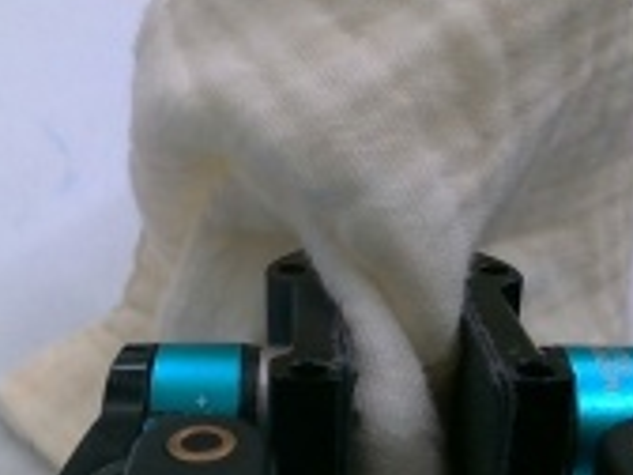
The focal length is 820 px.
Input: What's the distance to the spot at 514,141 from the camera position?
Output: Roughly 10.9 centimeters.
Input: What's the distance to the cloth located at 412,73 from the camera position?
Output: Roughly 9.9 centimeters.
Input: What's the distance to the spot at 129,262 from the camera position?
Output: Roughly 25.5 centimeters.
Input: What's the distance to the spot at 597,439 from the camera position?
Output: Roughly 7.9 centimeters.
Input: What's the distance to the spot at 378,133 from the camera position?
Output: Roughly 9.6 centimeters.
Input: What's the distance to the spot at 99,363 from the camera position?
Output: Roughly 21.8 centimeters.
